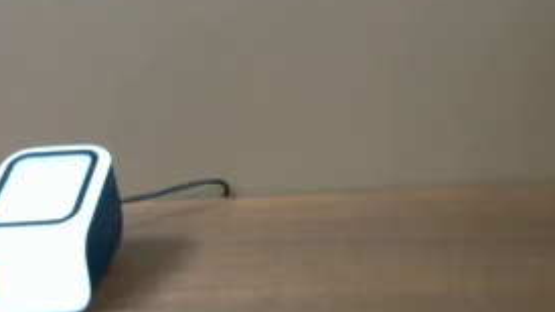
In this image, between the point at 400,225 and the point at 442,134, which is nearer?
the point at 400,225

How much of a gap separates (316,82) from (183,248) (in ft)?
0.623

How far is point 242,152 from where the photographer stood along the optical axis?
640 millimetres

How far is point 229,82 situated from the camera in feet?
2.020

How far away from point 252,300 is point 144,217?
19.5cm

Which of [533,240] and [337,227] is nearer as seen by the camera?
[533,240]

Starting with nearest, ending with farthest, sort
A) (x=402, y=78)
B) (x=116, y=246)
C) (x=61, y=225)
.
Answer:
(x=61, y=225) < (x=116, y=246) < (x=402, y=78)

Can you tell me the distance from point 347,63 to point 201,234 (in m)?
0.199

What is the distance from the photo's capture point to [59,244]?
471 mm

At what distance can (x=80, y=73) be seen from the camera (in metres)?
0.628

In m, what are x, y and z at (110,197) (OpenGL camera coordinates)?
(-0.129, -0.034, -0.538)

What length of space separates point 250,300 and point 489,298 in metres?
0.170

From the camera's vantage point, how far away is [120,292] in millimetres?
510

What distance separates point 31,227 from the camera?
18.92 inches

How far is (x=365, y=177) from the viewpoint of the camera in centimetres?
63.5

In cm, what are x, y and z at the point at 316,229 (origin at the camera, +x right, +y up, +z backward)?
(3.5, -6.4, -56.7)

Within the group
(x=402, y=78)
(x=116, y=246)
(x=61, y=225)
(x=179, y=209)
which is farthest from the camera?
(x=179, y=209)

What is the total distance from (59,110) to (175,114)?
107mm

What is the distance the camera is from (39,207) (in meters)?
0.499

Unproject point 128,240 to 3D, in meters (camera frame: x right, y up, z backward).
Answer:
(-0.128, -0.075, -0.591)

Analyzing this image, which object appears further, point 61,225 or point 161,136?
point 161,136

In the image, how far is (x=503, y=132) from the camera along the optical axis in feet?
1.978

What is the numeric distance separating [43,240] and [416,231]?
287 millimetres
